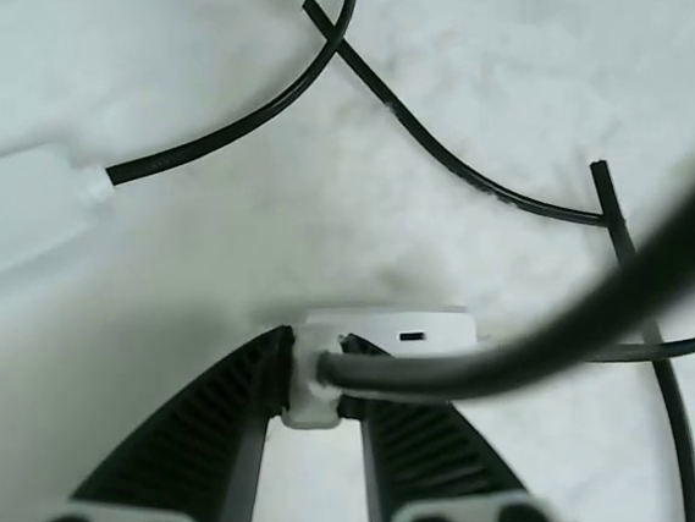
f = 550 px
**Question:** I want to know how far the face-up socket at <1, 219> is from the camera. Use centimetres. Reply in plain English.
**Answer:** Relative to the camera, the face-up socket at <1, 219> sits at a depth of 14.1 centimetres.

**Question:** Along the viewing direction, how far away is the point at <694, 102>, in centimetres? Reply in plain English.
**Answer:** The point at <694, 102> appears at a camera distance of 18.4 centimetres.

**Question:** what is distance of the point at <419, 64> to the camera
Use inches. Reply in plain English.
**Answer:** The distance from the camera to the point at <419, 64> is 6.8 inches.

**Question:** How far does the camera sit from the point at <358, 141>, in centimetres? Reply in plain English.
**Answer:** Seen from the camera, the point at <358, 141> lies at a depth of 16.6 centimetres.

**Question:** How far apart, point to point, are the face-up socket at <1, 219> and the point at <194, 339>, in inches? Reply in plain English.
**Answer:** From the face-up socket at <1, 219> to the point at <194, 339> it is 2.3 inches.

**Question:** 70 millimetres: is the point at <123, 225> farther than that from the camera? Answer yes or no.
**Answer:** Yes.

